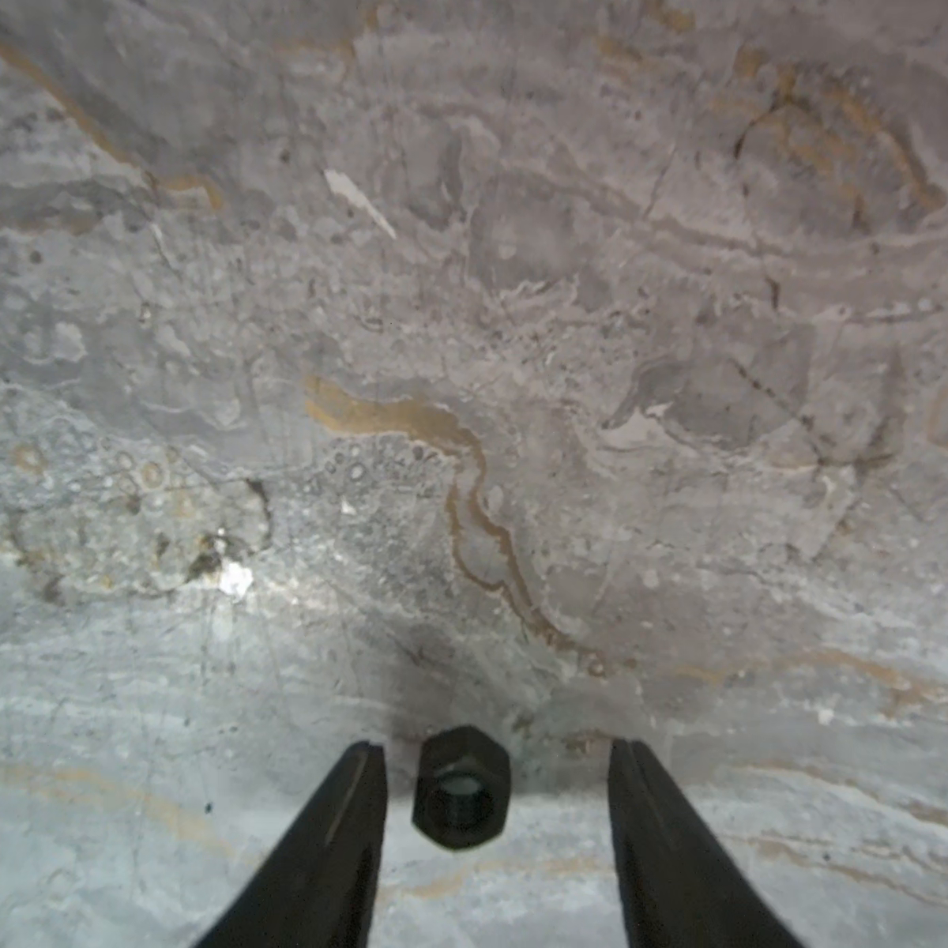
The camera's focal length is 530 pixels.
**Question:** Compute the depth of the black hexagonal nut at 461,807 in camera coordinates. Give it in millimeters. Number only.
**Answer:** 100

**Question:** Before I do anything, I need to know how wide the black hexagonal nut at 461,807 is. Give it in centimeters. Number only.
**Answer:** 1.7

